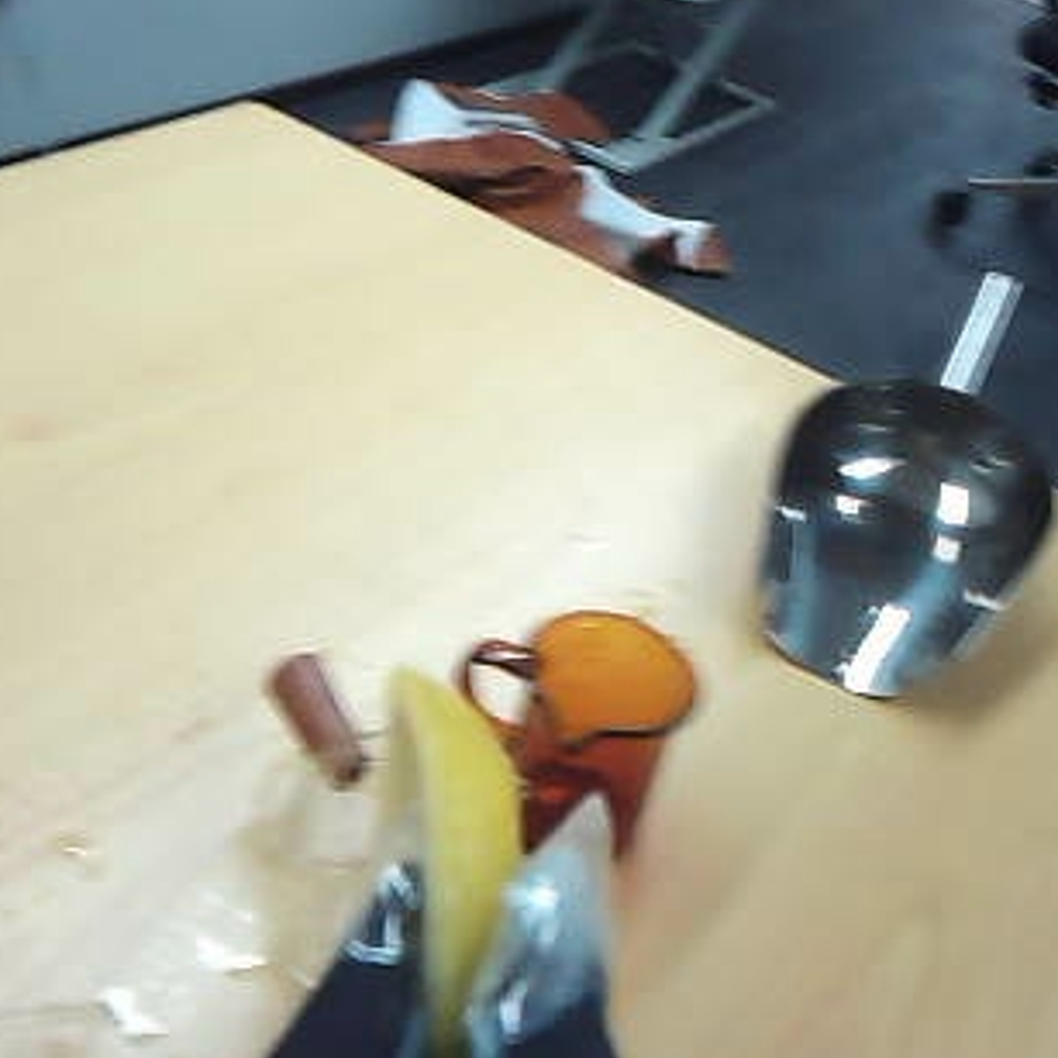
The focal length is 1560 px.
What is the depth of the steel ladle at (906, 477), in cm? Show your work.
Physical size ≈ 12.6 cm
Opposite edges: (840, 387), (1001, 607)
Apparent size = sqrt((1001 - 840)^2 + (607 - 387)^2) = 273 px
Depth = focal length * physical size / apparent size = 1560 * 12.6 / 273 = 72.0 cm
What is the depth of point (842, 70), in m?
3.840
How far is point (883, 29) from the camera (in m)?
4.241
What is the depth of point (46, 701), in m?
0.511
